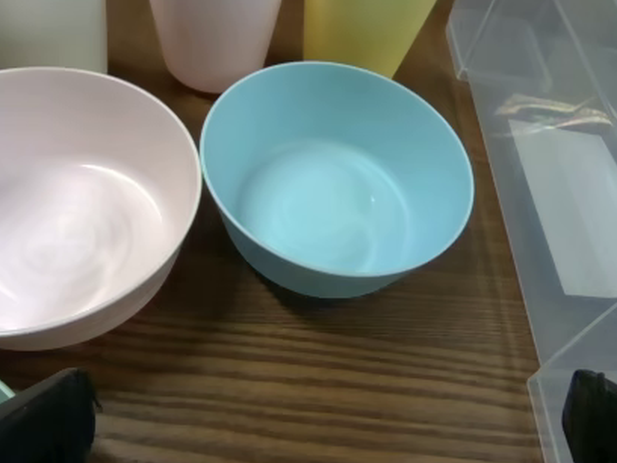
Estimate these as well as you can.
[request] Which of the surface at (135, 394) and the light blue bowl seen at (339, 174) is the camera farther from? Answer in JSON.
[reply] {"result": "light blue bowl seen at (339, 174)"}
[request] From where this photo was taken, how far away is the surface at (350, 342)? In cm, please. Answer in JSON.
[reply] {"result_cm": 21.5}
[request] Range to the surface at (76, 379)? In cm, please. Answer in JSON.
[reply] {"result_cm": 9.3}
[request] Estimate the distance between the camera and the surface at (254, 386). In cm, please. Answer in JSON.
[reply] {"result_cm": 19.8}
[request] Can you measure the surface at (135, 394) to the light blue bowl seen at (339, 174)? In cm, please. Answer in JSON.
[reply] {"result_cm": 14.4}
[request] Quick one: depth of the surface at (256, 332)? In cm, please. Answer in JSON.
[reply] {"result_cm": 21.1}
[request] Does the surface at (220, 436) lie farther from the camera than the surface at (285, 67)? Answer in JSON.
[reply] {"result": false}
[request] What distance is there between the surface at (254, 386) and the surface at (76, 379)? In cm, please. Answer in JSON.
[reply] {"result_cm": 11.3}
